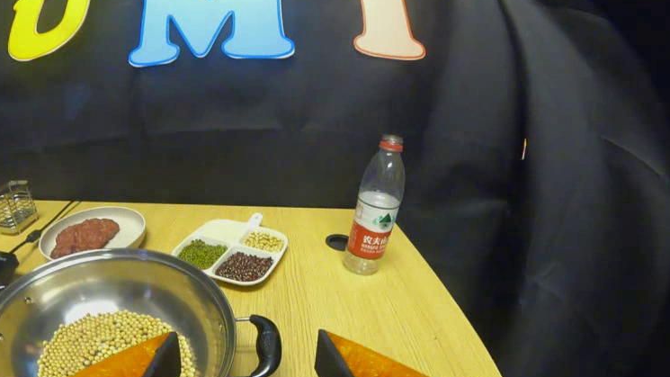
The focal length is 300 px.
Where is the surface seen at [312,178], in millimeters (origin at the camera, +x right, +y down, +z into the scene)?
(-50, -25, 650)

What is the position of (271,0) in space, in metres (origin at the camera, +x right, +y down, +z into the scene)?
(-0.093, -0.462, 0.489)

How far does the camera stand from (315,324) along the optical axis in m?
0.32

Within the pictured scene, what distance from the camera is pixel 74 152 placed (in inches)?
19.02

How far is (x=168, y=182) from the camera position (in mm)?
575

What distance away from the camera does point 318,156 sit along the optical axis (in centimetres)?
63.5

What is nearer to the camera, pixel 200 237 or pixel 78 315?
pixel 78 315

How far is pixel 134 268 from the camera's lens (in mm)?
267

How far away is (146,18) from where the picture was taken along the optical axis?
0.42m

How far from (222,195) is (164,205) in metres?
0.14

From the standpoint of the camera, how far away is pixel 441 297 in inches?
15.72

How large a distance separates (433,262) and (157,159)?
791 mm

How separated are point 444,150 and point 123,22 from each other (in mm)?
830

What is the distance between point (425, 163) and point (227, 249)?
0.52 m

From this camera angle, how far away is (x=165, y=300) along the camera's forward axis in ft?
0.85

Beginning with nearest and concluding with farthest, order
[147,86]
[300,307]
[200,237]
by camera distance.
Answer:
[300,307], [200,237], [147,86]

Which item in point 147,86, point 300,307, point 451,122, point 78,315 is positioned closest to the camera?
point 78,315

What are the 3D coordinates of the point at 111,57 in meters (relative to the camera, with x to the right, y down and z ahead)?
(-0.455, -0.360, 0.436)

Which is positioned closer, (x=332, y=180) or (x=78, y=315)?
(x=78, y=315)

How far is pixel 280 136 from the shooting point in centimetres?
60.1

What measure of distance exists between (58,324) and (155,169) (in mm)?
461

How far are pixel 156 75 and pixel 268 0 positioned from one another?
306 millimetres

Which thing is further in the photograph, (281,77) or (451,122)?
(451,122)
